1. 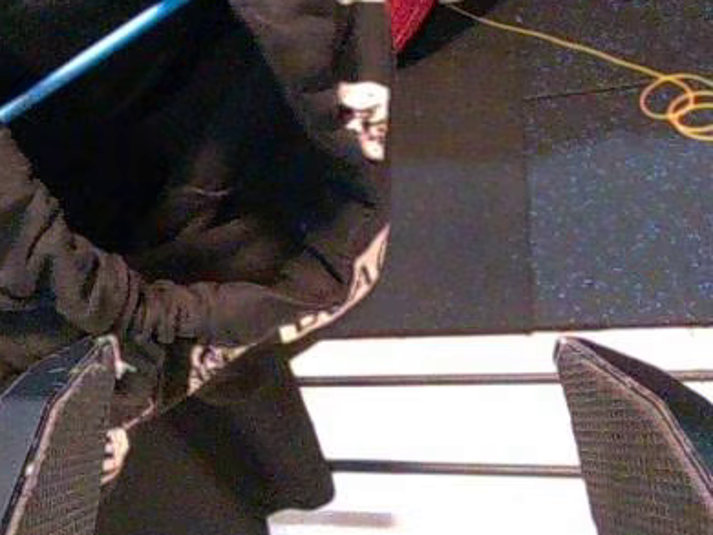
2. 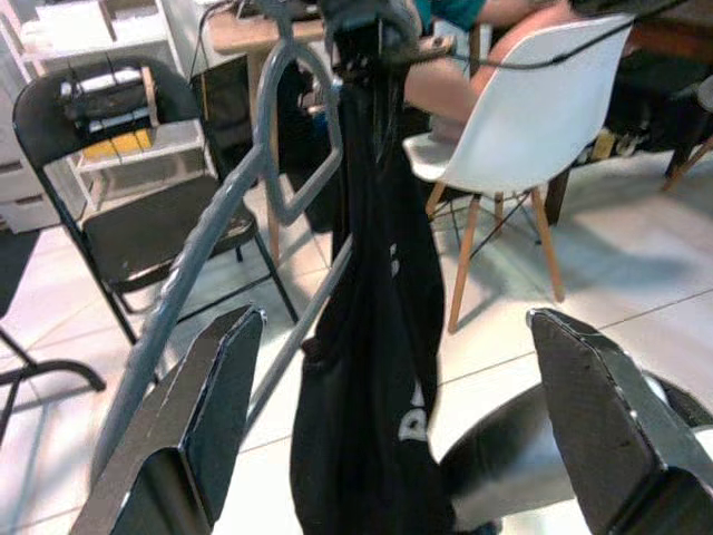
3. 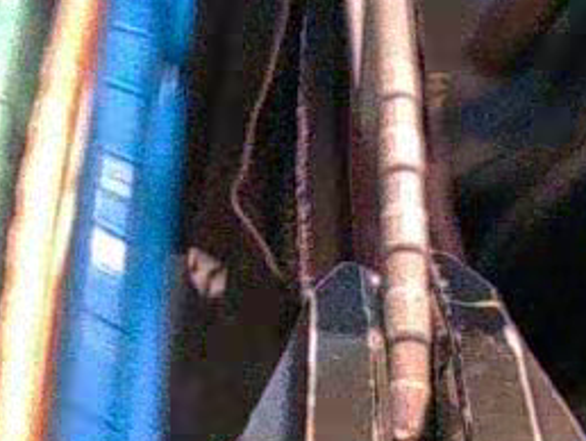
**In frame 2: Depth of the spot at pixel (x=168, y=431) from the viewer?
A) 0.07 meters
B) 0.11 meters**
A) 0.07 meters

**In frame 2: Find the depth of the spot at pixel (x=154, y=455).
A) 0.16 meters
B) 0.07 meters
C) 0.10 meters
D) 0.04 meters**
B) 0.07 meters

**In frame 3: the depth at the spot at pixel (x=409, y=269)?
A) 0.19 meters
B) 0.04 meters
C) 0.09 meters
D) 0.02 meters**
C) 0.09 meters

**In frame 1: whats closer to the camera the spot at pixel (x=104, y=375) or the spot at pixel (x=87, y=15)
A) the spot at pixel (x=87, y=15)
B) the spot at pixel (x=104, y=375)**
B) the spot at pixel (x=104, y=375)

